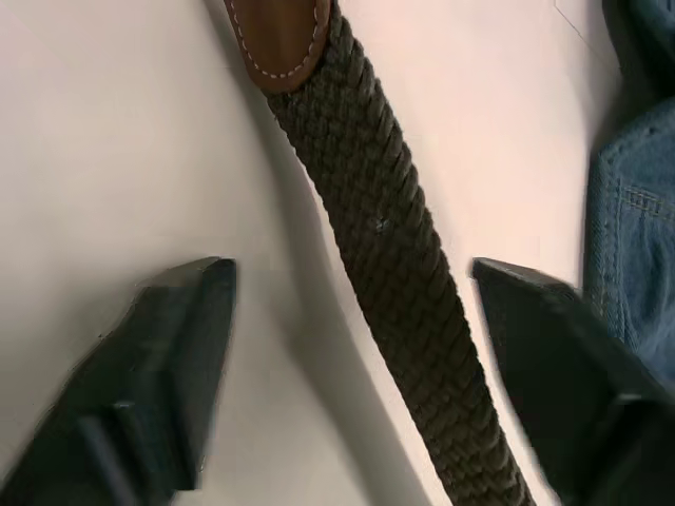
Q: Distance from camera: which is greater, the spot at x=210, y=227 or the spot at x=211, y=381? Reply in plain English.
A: That's the spot at x=210, y=227.
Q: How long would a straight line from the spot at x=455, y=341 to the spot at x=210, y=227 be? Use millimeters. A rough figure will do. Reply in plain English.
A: That's roughly 62 millimeters.
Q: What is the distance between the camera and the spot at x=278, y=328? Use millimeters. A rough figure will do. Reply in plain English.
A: Roughly 110 millimeters.
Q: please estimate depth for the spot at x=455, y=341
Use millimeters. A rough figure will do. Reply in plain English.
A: 88 millimeters from the camera.
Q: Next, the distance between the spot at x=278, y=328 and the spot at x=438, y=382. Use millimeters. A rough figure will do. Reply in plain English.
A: It comes to 43 millimeters.
